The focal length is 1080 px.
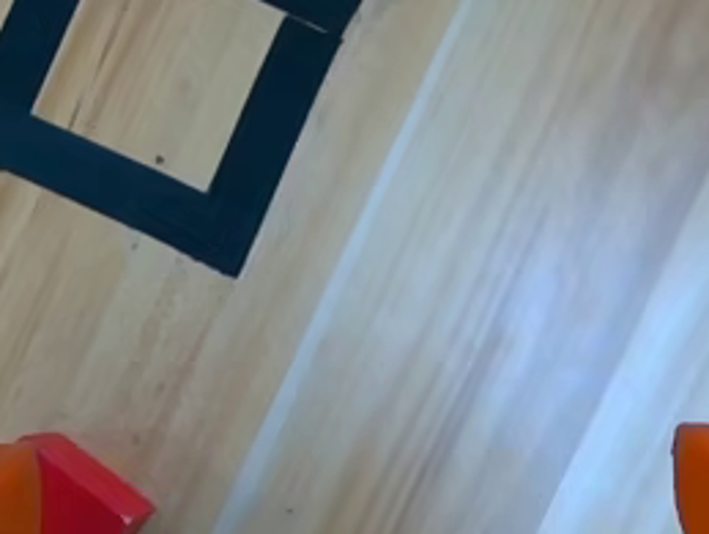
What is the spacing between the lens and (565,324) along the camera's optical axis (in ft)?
1.11

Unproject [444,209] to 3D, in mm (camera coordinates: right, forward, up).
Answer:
(28, 342, 17)

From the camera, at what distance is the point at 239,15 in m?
0.35

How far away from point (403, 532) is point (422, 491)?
0.01 m

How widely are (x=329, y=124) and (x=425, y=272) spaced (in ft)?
0.18

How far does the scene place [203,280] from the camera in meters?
0.34

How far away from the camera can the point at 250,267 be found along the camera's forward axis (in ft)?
1.12

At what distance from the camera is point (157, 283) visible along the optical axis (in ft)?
1.12

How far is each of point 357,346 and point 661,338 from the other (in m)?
0.09

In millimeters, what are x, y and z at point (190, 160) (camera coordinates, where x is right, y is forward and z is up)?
(-52, 345, 33)

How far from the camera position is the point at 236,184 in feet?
1.13

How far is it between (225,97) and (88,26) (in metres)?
0.05

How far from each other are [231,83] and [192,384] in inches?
3.75

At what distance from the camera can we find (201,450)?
33.4 centimetres

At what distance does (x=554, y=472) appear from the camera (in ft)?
1.09

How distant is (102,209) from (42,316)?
0.04 meters

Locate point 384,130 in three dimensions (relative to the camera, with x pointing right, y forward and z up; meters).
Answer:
(0.009, 0.345, 0.042)

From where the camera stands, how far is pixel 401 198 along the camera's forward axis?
1.123 feet
